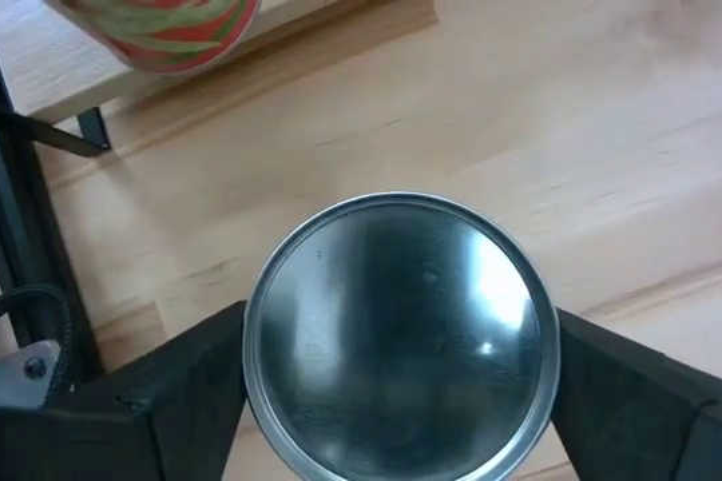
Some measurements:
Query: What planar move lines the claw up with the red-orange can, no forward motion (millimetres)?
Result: left: 68 mm / up: 71 mm
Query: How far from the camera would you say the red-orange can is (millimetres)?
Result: 136 mm
